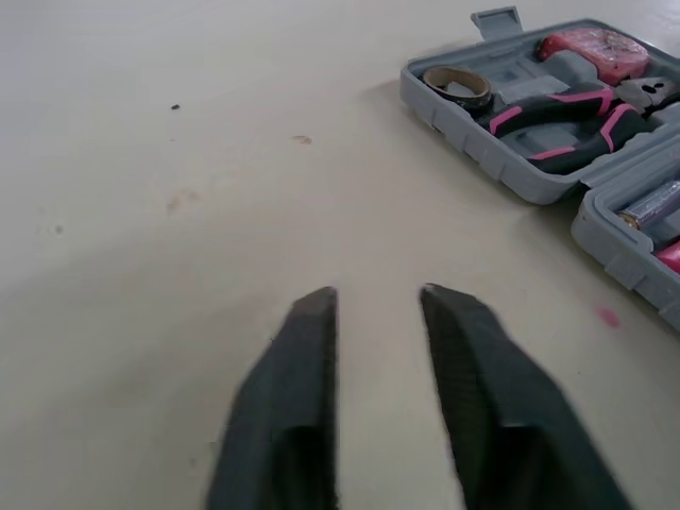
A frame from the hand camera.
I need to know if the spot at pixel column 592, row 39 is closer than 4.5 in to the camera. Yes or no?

No.

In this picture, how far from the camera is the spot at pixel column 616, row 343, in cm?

It's roughly 15.9 cm from the lens.

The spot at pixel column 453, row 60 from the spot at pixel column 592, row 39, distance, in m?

It comes to 0.109 m.

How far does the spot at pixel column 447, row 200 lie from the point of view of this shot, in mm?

Around 202 mm.

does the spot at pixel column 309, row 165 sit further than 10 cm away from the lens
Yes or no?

Yes.

